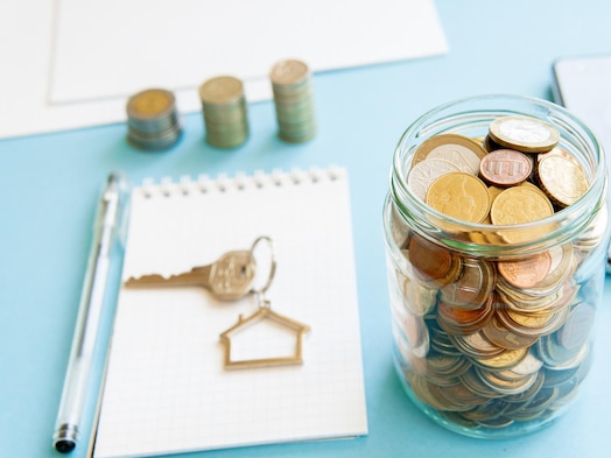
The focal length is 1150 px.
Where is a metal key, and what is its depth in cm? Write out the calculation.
Position in the image: (211, 276)
Opposite edges: (126, 284), (254, 273)
Span in pixels = √((254 − 126)² + (284 − 273)²) = 128 px
Real span ≈ 5.4 cm
Depth = focal length × real span / span in pixels = 1150 × 5.4 / 128 = 48.5 cm
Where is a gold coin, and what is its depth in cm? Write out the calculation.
Position in the image: (453, 152)
Opposite edges: (419, 147), (484, 155)
Span in pixels = √((484 − 419)² + (155 − 147)²) = 65 px
Real span ≈ 2.4 cm
Depth = focal length × real span / span in pixels = 1150 × 2.4 / 65 = 42.5 cm
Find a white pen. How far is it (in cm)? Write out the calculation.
Position in the image: (89, 315)
Opposite edges: (63, 450), (117, 173)
Span in pixels = √((117 − 63)² + (450 − 173)²) = 282 px
Real span ≈ 11.7 cm
Depth = focal length × real span / span in pixels = 1150 × 11.7 / 282 = 47.7 cm
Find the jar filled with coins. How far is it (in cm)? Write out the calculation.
Position in the image: (496, 261)
Opposite edges: (489, 436), (503, 96)
Span in pixels = √((503 − 489)² + (436 − 96)²) = 340 px
Real span ≈ 12.0 cm
Depth = focal length × real span / span in pixels = 1150 × 12.0 / 340 = 40.6 cm
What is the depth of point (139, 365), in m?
0.459
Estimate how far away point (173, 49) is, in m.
0.594
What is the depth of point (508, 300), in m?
0.390
